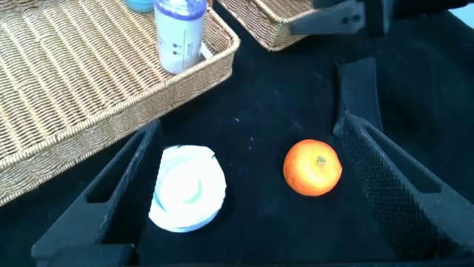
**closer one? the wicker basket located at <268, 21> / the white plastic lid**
white plastic lid

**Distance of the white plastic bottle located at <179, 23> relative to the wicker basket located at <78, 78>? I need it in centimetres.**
18.0

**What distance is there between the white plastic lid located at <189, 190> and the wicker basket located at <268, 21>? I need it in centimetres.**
31.5

